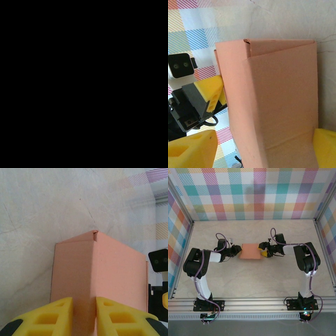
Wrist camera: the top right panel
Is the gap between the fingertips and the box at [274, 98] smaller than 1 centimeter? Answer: nope
